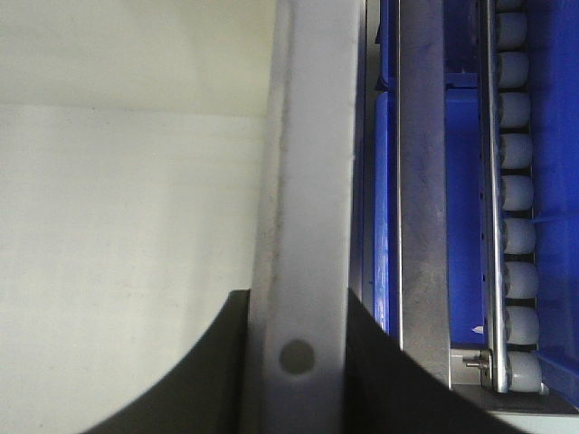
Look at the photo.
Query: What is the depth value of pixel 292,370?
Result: It's 7.9 centimeters away.
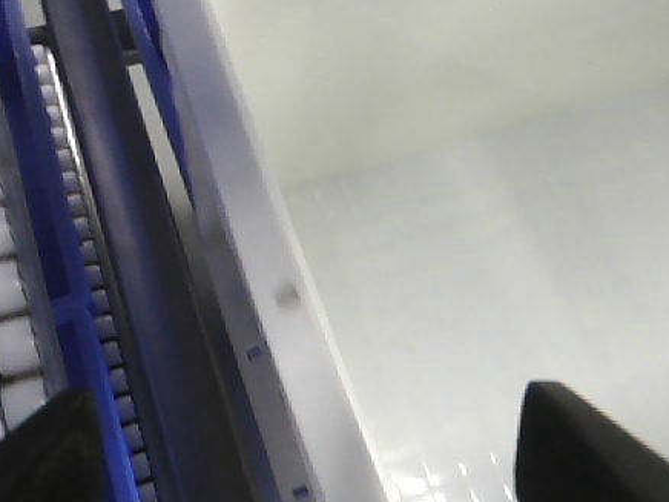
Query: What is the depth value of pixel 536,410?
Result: It's 11.3 centimeters away.
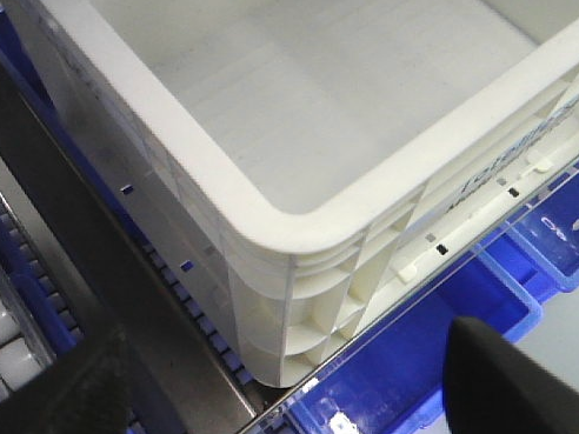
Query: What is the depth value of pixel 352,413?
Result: It's 83.2 centimeters away.
